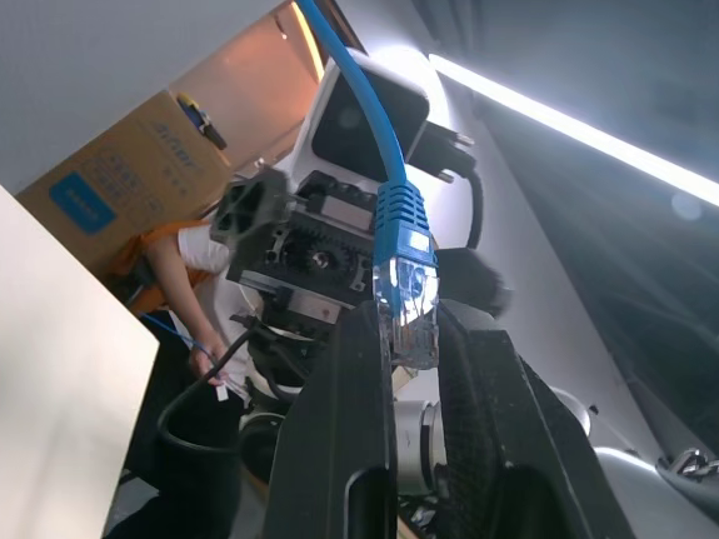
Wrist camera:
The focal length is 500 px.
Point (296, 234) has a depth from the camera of 18.0 cm.
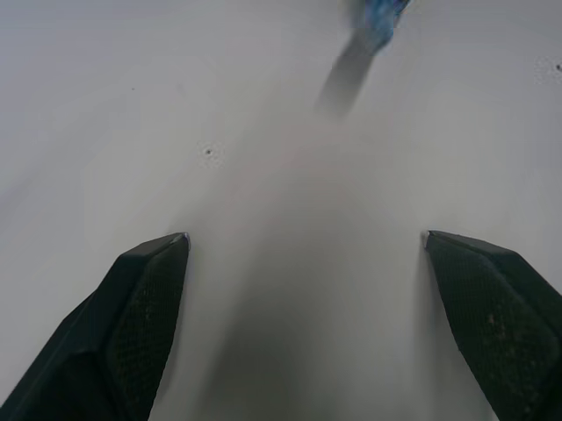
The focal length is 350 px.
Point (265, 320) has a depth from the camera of 9.5 cm.
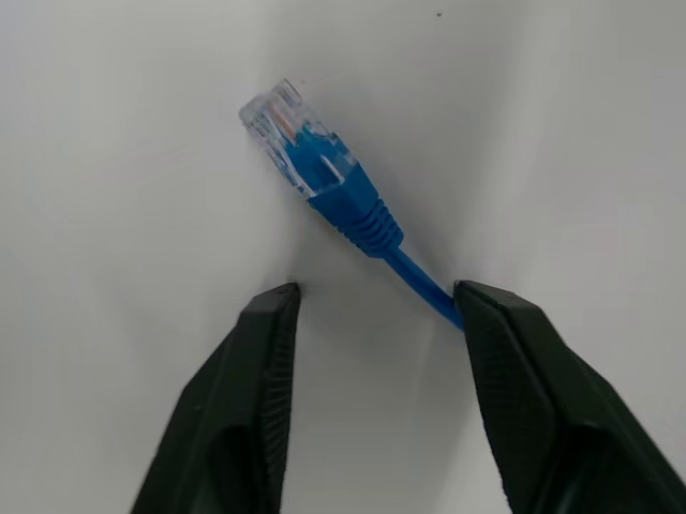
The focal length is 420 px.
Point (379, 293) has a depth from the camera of 10.2 cm.
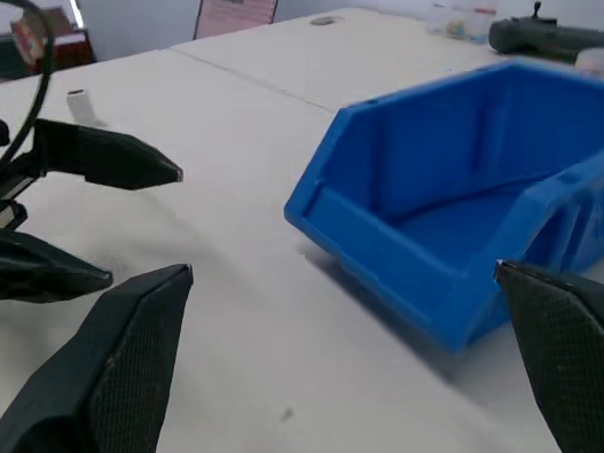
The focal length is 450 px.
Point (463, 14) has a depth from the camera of 65.2 cm.
